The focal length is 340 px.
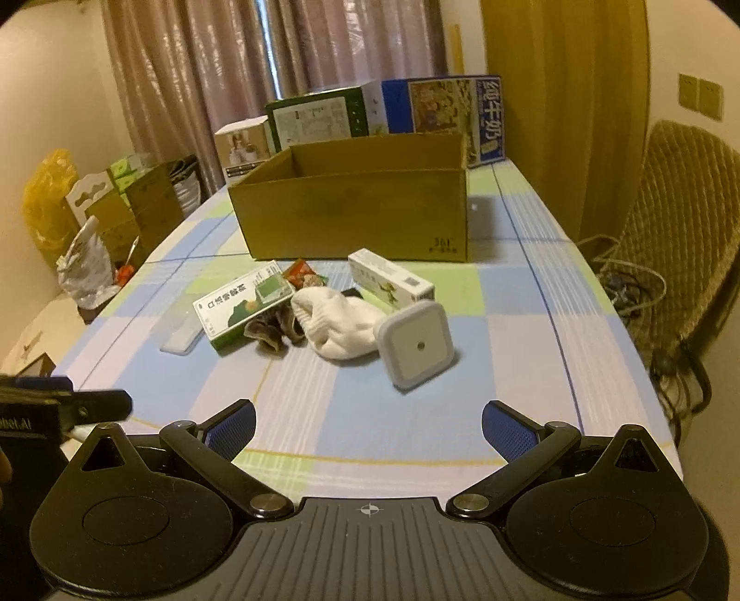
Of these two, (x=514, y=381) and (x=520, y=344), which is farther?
(x=520, y=344)

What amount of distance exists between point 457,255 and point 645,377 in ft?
0.928

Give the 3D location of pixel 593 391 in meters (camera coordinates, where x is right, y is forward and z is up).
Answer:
(0.206, 0.265, -0.065)

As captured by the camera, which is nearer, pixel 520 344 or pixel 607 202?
pixel 520 344

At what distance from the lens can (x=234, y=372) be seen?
351 millimetres

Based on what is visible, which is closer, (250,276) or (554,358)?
(554,358)

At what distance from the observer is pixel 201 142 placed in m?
1.537

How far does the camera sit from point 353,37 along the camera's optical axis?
3.887 feet

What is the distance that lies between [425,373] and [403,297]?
0.097 m

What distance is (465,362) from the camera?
32.1 cm

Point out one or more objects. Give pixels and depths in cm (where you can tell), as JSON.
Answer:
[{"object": "open cardboard box", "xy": [356, 204], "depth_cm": 42.8}, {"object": "white sock", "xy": [340, 326], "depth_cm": 32.0}, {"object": "dark scrunchie", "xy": [274, 329], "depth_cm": 35.7}, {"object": "red snack packet", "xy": [303, 274], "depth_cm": 41.3}, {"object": "long white box", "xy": [391, 279], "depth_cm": 37.5}, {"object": "clear plastic case", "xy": [181, 335]}]

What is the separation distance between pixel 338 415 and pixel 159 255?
585 millimetres

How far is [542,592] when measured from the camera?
0.033 metres

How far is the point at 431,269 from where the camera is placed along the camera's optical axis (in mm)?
451

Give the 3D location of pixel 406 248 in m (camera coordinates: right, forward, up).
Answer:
(0.051, 0.457, 0.096)

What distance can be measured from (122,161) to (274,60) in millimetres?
872

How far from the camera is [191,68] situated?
1.277m

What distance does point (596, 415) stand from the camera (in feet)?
0.806
